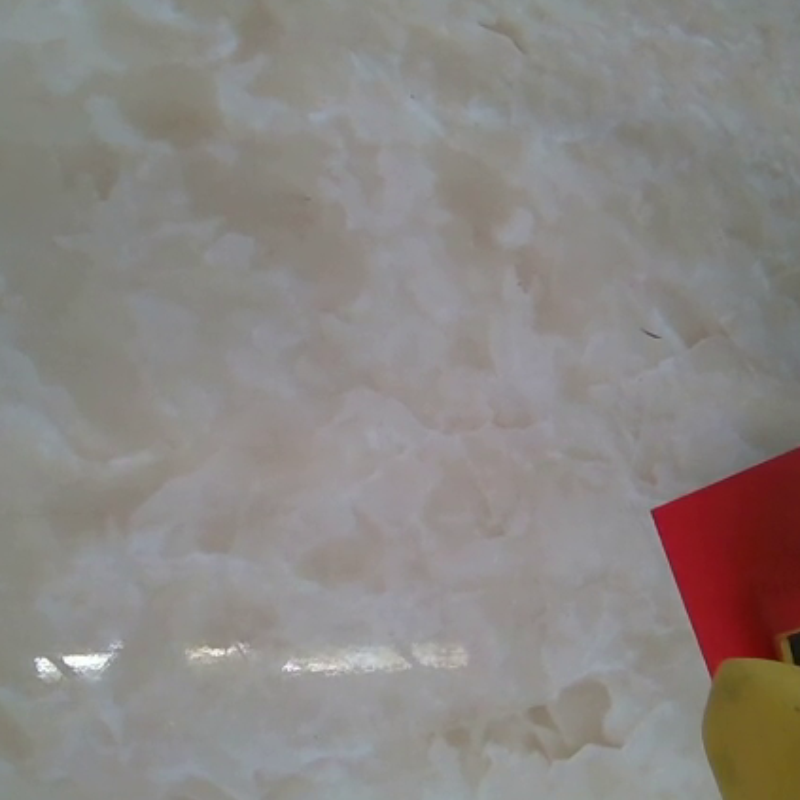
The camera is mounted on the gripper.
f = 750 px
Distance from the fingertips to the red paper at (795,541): 32.1 cm.
